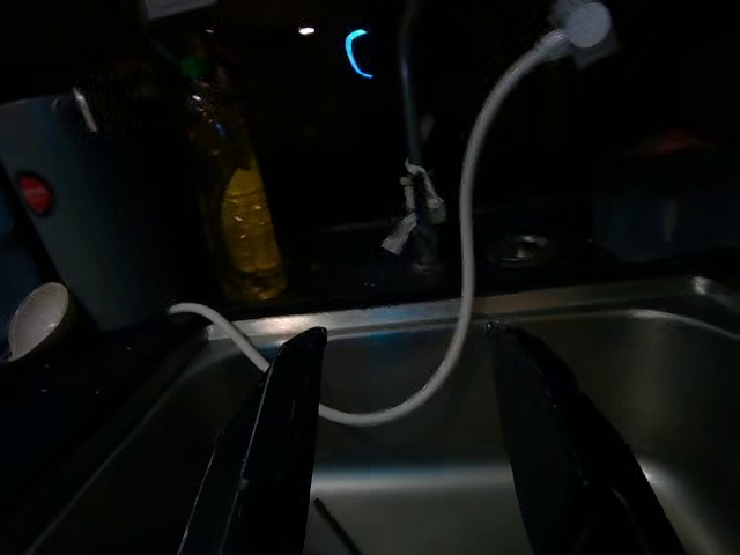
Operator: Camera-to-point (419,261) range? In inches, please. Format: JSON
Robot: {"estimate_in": 20.5}
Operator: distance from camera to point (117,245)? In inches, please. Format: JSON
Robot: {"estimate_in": 19.2}
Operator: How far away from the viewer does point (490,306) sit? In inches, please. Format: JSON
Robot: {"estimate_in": 18.7}
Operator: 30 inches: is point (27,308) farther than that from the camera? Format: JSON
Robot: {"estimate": false}
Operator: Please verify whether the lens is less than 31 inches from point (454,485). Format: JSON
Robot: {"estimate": true}
